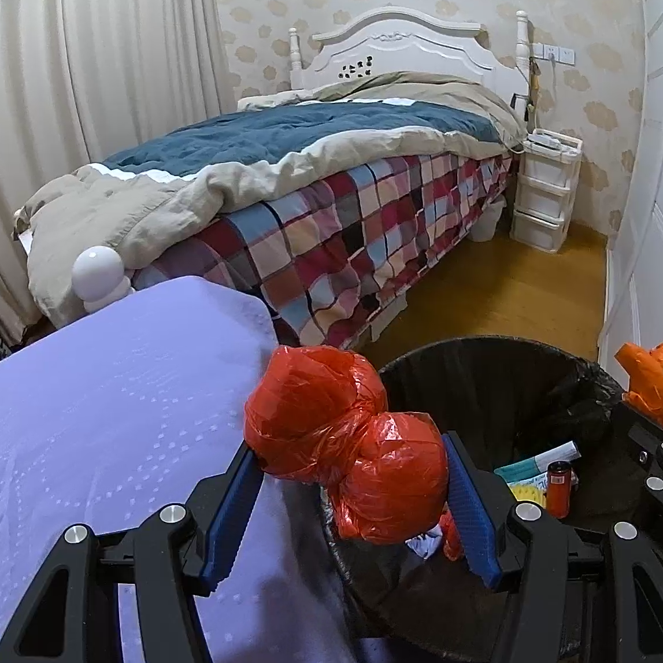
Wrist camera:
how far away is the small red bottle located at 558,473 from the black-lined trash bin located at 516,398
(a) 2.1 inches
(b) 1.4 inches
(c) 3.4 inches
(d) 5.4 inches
c
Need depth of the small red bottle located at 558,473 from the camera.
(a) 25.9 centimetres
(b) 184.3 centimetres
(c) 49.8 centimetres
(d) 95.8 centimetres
a
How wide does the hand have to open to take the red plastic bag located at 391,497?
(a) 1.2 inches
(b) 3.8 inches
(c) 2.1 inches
a
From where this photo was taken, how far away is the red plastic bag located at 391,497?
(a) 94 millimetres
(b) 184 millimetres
a
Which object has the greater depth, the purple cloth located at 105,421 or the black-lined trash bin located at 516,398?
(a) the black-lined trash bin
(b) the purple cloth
a
